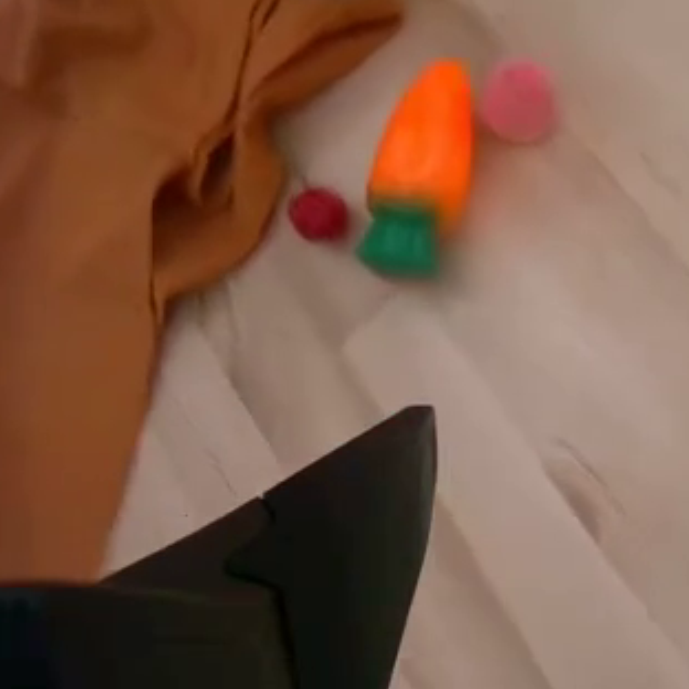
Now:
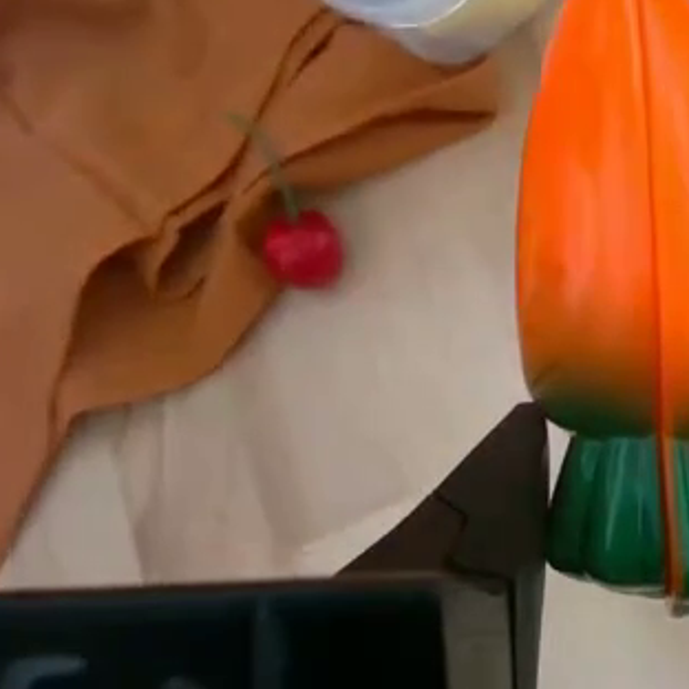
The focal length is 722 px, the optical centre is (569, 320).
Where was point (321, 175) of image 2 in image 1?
[291, 92]
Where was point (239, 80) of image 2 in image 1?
[224, 50]
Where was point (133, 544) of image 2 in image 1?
[229, 380]
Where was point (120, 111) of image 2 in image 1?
[148, 97]
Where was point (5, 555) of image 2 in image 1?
[144, 416]
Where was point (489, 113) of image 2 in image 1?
[398, 17]
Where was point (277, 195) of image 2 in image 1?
[267, 111]
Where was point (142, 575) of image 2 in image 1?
[239, 397]
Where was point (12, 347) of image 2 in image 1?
[115, 270]
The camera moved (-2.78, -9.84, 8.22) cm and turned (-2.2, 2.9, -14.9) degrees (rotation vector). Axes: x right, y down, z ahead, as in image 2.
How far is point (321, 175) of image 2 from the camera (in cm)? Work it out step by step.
In image 1: (291, 92)
Lens distortion: small
Without the rotation = (291, 92) rotated by (2.2, -2.9, 14.9) degrees = (319, -15)
Disparity in y = -15 - 175 = -190 px
Pixels from centre = -15 - 320 = -335 px
Depth = (focal length × move down - pixels from centre × move ahead) / disparity = (722 × (-9.84) - (-335) × 8.22) / (-190) = (-7104.48 - (-2753.7)) / (-190) = -4350.78 / (-190) = 22.9 cm
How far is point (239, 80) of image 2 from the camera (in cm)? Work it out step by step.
In image 1: (224, 50)
Lens distortion: small
Without the rotation = (224, 50) rotated by (2.2, -2.9, 14.9) degrees = (261, -77)
Disparity in y = -77 - 80 = -157 px
Pixels from centre = -77 - 320 = -397 px
Depth = (focal length × move down - pixels from centre × move ahead) / disparity = (722 × (-9.84) - (-397) × 8.22) / (-157) = (-7104.48 - (-3263.34)) / (-157) = -3841.14 / (-157) = 24.5 cm
